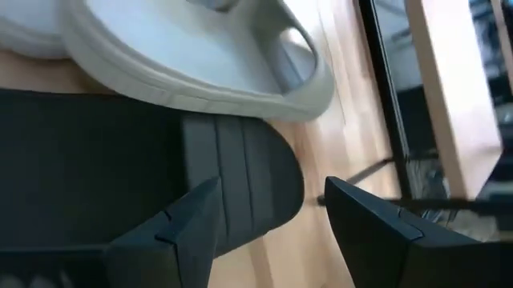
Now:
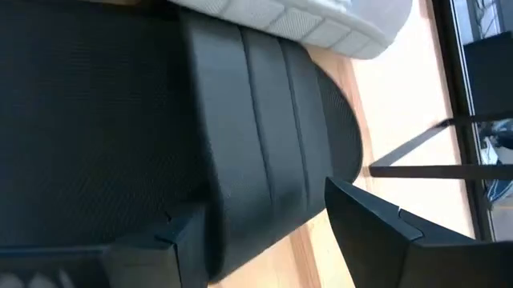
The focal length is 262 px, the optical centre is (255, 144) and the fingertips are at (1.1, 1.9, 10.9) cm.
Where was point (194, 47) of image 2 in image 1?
[185, 130]
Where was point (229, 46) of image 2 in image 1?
[205, 127]
